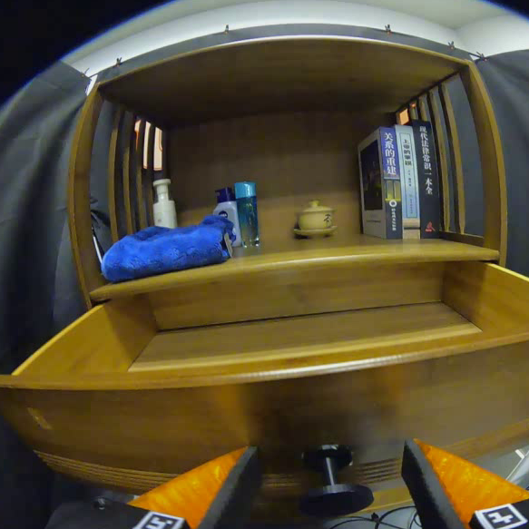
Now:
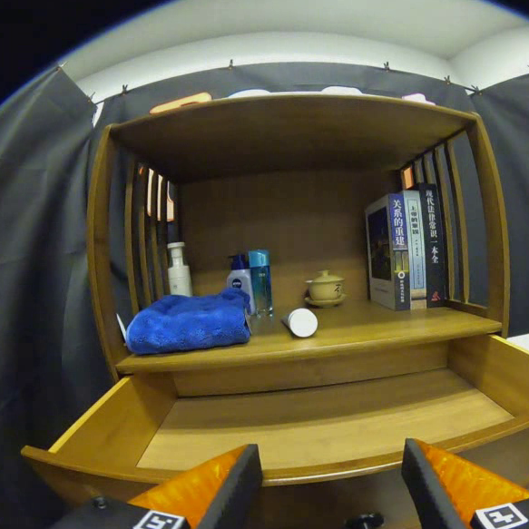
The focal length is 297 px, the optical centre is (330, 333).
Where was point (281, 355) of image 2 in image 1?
[257, 268]
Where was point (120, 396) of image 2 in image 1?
[91, 322]
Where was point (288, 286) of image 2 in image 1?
[275, 218]
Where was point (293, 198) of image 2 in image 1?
[284, 136]
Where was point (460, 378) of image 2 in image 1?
[454, 312]
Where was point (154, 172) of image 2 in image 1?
[142, 120]
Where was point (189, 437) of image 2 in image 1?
[162, 367]
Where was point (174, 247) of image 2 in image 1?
[160, 184]
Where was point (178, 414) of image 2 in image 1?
[156, 347]
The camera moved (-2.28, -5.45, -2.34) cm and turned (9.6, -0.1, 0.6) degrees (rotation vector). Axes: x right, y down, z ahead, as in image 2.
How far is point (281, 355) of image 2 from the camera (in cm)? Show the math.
Match in image 1: (257, 268)
Lens distortion: too large to triangulate
Depth by eye ~ 34.8 cm
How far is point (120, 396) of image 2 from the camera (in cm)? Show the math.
Match in image 1: (91, 322)
Lens distortion: too large to triangulate
Depth by eye ~ 29.0 cm
